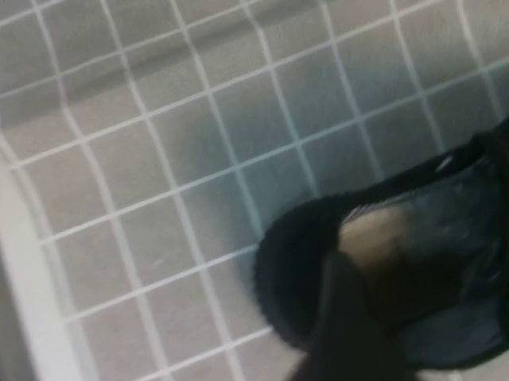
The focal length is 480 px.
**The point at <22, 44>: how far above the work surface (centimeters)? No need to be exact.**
Around 0 cm.

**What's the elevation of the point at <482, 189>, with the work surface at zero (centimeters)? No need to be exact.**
Around 3 cm.

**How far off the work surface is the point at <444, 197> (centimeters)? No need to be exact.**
Around 2 cm.

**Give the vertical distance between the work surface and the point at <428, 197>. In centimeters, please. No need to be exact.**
Around 2 cm.

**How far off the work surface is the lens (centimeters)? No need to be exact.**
Around 28 cm.

